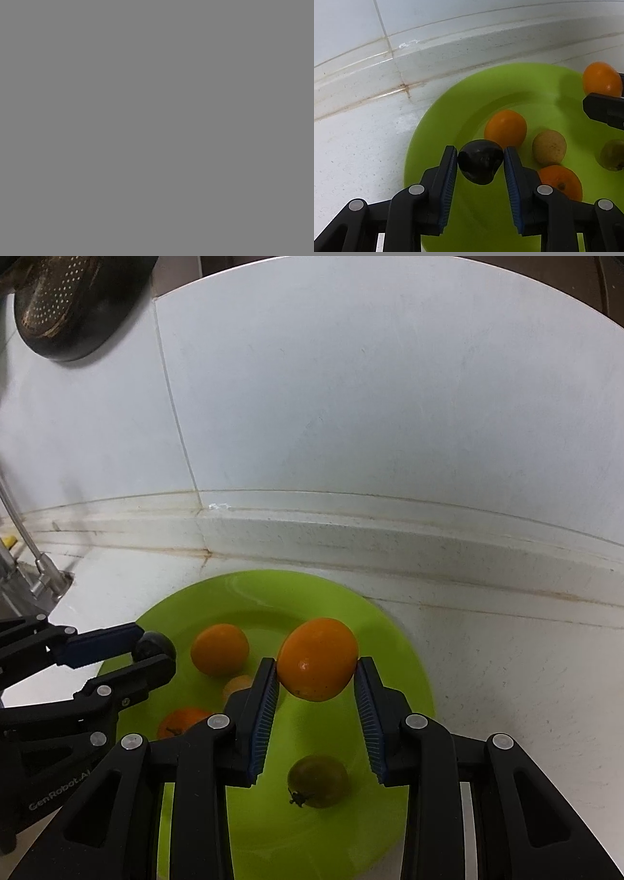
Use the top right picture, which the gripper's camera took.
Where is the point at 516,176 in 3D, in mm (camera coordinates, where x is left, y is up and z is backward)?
(-21, -23, -86)

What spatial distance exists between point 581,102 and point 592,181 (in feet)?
0.257

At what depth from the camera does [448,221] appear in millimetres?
131

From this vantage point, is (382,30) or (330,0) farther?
(382,30)

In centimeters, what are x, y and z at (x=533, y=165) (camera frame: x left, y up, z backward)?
(-5.1, -3.3, -15.6)

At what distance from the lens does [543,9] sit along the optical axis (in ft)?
0.692

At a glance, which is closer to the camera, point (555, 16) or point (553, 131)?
point (553, 131)

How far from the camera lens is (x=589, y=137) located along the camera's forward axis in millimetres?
163

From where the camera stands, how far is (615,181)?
0.136m

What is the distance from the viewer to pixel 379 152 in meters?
0.183

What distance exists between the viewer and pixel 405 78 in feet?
0.719

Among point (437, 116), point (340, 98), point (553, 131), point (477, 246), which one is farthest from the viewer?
point (340, 98)

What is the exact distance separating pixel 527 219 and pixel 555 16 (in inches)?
9.78

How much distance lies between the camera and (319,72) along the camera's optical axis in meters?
0.181

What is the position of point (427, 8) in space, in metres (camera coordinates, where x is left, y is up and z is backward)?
(0.043, 0.115, -0.175)

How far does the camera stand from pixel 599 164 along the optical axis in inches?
5.78

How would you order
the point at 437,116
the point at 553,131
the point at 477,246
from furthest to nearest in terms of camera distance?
the point at 437,116 > the point at 553,131 > the point at 477,246

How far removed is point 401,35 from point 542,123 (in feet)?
0.546

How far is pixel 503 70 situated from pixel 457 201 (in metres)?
0.133

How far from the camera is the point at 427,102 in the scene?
8.42 inches

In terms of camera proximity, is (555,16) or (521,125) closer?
(521,125)

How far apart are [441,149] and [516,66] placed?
0.115m

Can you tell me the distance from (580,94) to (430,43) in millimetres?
164
